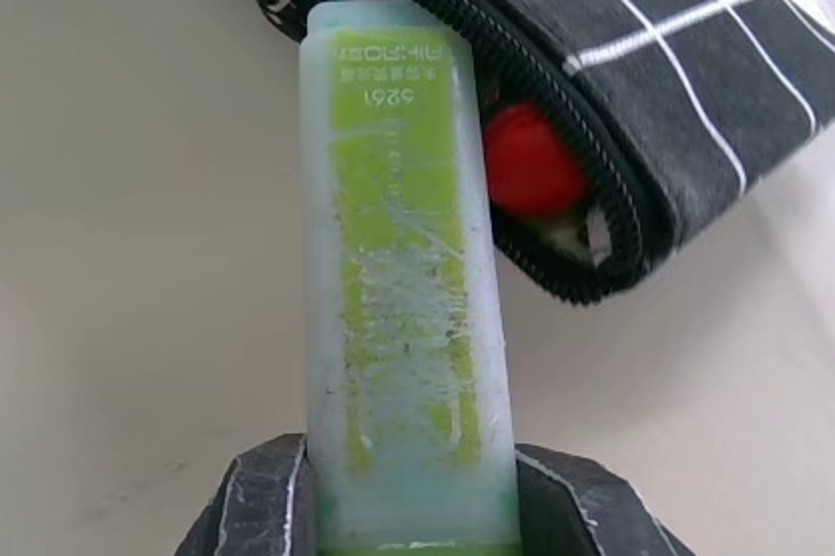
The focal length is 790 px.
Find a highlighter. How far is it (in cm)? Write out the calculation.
Position in the image: (396, 257)
Opposite edges: (307, 431), (510, 428)
Size in pixels = sqrt((510 - 307)^2 + (431 - 428)^2) = 203 px
Physical size: about 2.3 cm
Depth = focal length * physical size / size in pixels = 790 * 2.3 / 203 = 9.0 cm
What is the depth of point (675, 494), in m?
0.146
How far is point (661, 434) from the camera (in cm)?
15.0
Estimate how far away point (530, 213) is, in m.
0.129
